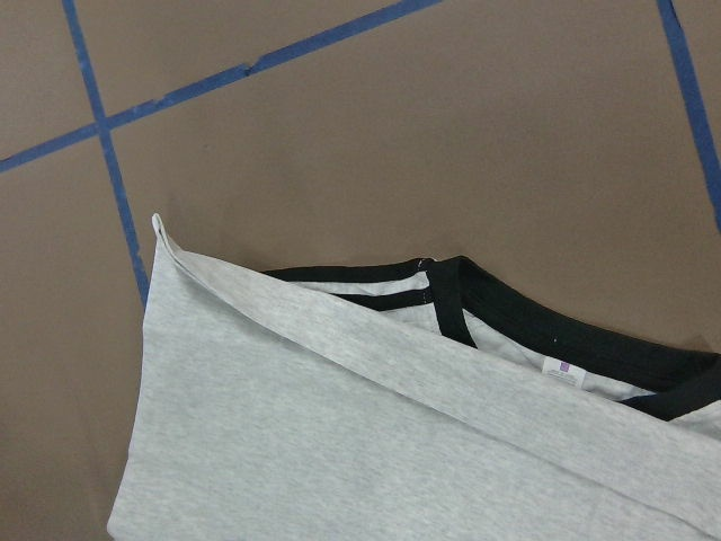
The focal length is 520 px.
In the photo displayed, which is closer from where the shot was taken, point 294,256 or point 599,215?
point 599,215

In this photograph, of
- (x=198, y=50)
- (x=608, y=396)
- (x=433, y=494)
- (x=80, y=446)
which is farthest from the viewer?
(x=80, y=446)

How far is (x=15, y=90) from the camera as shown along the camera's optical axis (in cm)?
41.0

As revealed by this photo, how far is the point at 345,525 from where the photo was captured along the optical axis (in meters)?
0.35

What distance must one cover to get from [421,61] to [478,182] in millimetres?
87

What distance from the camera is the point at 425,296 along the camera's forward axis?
1.122 feet

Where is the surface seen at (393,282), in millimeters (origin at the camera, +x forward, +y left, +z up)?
(346, -21, -9)

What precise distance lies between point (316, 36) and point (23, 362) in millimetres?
343

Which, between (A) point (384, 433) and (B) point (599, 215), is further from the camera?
(A) point (384, 433)

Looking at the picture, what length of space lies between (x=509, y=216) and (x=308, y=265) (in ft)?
0.46

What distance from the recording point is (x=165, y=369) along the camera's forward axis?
0.39 meters

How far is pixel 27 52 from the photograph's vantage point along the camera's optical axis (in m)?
0.41

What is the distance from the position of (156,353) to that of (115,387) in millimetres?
49

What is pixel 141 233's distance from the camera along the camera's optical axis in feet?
1.28

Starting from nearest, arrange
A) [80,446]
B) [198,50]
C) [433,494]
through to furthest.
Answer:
[433,494] < [198,50] < [80,446]

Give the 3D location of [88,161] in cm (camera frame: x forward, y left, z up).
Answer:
(39.8, 20.9, 8.2)

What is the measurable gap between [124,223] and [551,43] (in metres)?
0.32

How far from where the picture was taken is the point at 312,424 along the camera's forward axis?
0.36m

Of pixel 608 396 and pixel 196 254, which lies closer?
pixel 608 396

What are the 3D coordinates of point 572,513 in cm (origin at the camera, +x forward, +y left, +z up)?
(31.9, -13.0, -15.0)

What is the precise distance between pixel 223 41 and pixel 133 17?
0.250 ft

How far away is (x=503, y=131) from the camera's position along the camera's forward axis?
1.087ft

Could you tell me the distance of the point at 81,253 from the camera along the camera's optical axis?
1.322 ft
